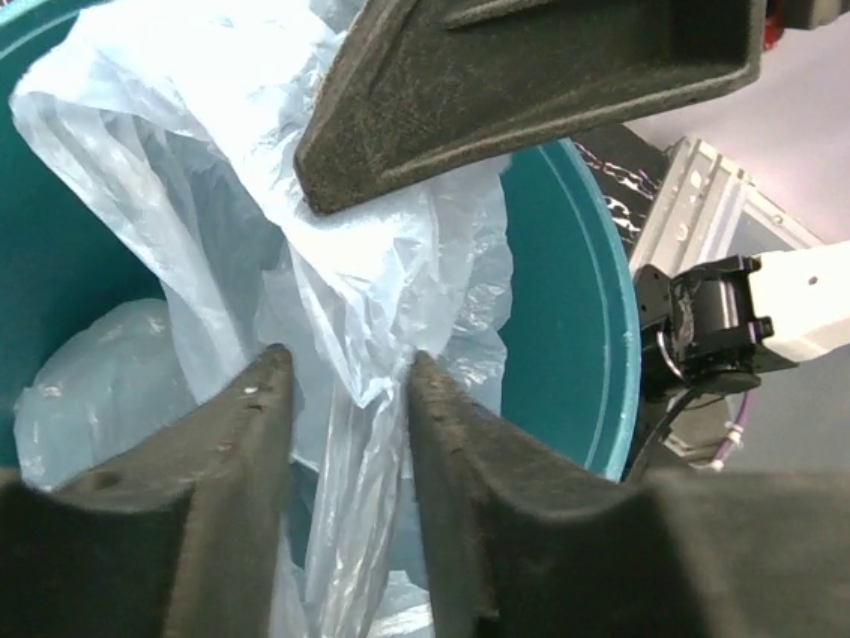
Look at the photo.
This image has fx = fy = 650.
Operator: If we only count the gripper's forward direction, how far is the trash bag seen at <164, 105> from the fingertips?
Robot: Roughly 0.5 in
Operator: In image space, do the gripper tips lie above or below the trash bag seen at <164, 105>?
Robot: Below
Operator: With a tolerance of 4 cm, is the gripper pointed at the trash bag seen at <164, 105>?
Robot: No
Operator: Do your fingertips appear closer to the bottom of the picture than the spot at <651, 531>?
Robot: No
